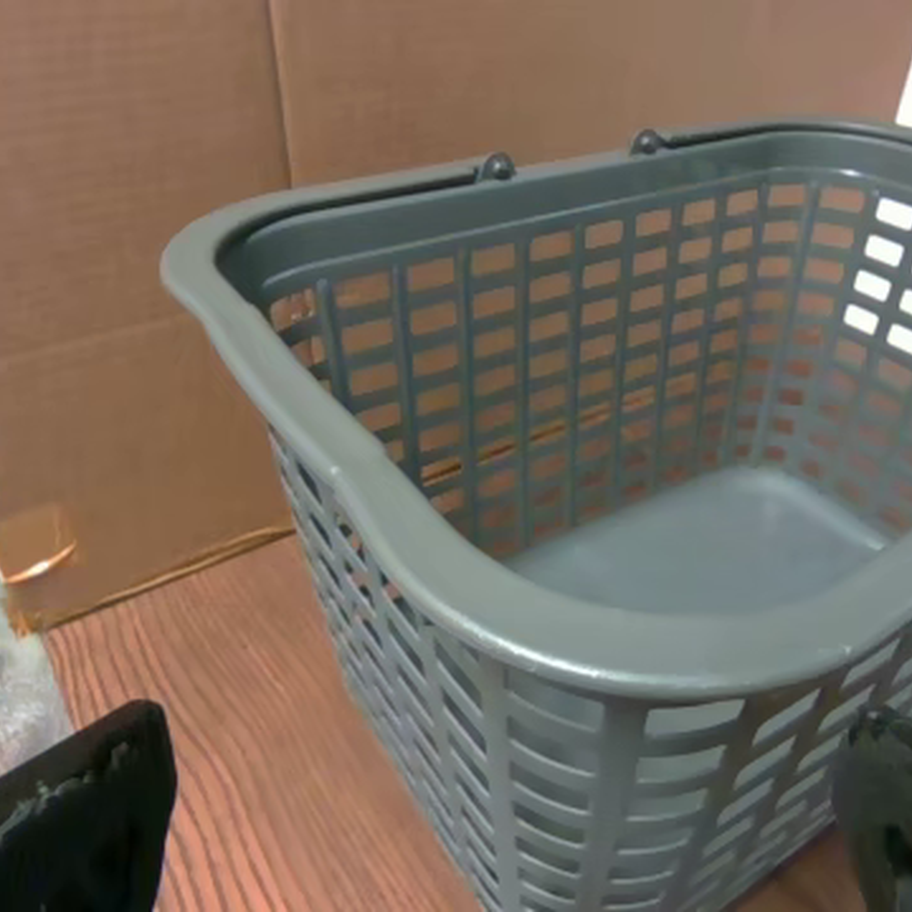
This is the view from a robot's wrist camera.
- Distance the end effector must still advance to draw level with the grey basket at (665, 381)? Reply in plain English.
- Approximately 422 millimetres.
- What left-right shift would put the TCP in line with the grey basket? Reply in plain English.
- Looks like 104 millimetres right.
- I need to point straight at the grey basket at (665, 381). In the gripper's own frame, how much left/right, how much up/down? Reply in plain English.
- The gripper should go 104 millimetres right and 115 millimetres down.
